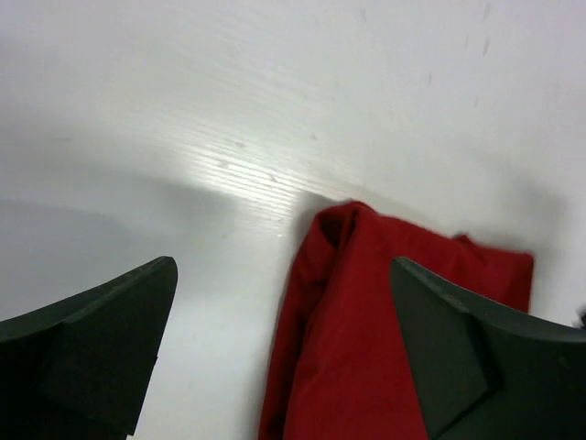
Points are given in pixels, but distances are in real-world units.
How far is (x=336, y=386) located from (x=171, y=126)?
0.214 metres

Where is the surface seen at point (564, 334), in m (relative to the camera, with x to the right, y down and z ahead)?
(0.049, 0.020, 0.064)

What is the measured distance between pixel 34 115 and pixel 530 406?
21.5cm

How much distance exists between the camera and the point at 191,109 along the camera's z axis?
0.668ft

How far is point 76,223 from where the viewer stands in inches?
7.30

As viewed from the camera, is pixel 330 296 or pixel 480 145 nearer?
pixel 330 296

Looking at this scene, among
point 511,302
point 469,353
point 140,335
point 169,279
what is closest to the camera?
point 469,353

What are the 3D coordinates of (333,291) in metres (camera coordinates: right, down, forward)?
(0.027, 0.048, 0.246)

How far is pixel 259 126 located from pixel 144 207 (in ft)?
0.278

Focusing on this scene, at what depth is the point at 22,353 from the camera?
0.069m

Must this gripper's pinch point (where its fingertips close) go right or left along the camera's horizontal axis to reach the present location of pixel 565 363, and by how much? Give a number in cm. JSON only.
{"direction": "right", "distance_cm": 4.6}

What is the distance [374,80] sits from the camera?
0.261 meters

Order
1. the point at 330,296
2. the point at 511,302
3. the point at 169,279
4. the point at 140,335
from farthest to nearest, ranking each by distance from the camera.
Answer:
the point at 511,302
the point at 330,296
the point at 169,279
the point at 140,335

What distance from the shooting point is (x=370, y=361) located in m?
0.282

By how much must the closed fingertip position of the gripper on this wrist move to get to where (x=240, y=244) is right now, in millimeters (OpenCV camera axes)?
(-28, -2, 79)

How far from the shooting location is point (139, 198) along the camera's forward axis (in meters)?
0.197

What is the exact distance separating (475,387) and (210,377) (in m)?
0.191

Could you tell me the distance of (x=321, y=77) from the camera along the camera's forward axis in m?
0.242

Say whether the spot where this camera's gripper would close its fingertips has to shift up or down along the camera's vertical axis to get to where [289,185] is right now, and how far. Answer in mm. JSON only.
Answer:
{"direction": "up", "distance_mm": 41}

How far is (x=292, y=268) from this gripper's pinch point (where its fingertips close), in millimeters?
102

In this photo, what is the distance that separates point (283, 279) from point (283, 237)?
0.029m

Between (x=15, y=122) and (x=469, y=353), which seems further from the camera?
(x=15, y=122)

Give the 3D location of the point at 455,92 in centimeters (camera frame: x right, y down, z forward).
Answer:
(13.6, -10.8, 30.0)

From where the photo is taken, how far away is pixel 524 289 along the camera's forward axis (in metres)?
0.352

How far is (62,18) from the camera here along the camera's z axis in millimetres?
171

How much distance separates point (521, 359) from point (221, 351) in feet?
0.656
